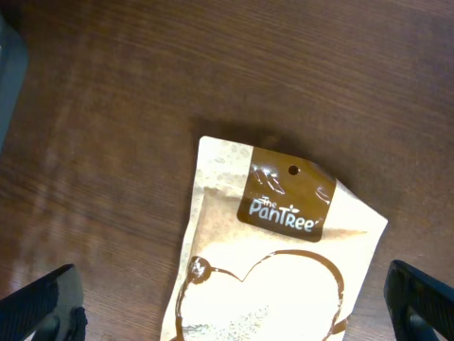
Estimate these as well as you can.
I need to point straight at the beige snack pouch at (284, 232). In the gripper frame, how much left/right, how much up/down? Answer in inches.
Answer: right by 1.6, down by 3.2
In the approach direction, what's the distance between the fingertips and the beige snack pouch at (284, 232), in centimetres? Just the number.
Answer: 13.0
